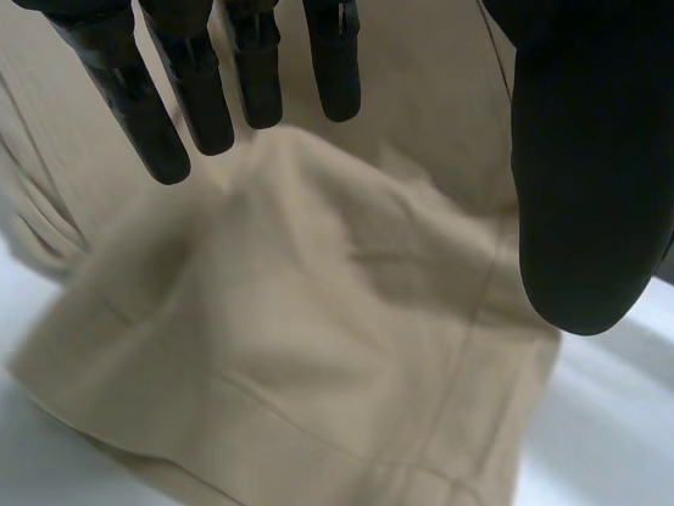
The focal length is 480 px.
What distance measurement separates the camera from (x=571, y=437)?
0.365 metres

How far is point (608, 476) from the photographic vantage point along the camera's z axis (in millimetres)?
345

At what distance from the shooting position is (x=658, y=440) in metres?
0.392

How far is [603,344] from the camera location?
468 mm

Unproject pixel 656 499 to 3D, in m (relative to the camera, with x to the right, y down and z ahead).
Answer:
(0.230, 0.178, 0.339)

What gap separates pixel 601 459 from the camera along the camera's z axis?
0.354 m

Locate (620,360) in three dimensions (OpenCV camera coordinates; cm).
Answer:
(27.2, 10.3, 45.3)

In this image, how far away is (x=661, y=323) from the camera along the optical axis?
51.9 centimetres

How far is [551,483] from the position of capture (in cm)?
32.9

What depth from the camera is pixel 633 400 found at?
1.371 feet

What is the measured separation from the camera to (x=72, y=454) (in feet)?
0.954
